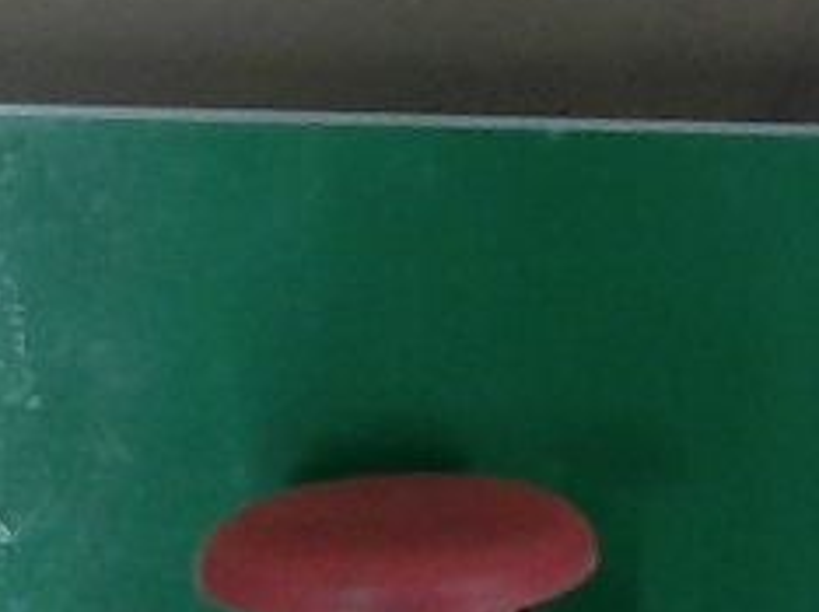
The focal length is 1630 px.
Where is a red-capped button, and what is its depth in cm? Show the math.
Pixel: (390, 568)
Endpoints: (197, 570), (589, 570)
Size in the image = 589 − 197 = 392 px
True size ≈ 3.8 cm
Distance from the camera = focal length × true size / size in the image = 1630 × 3.8 / 392 = 15.8 cm
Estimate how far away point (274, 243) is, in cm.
17.6
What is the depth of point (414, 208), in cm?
17.5
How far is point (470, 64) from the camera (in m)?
0.238
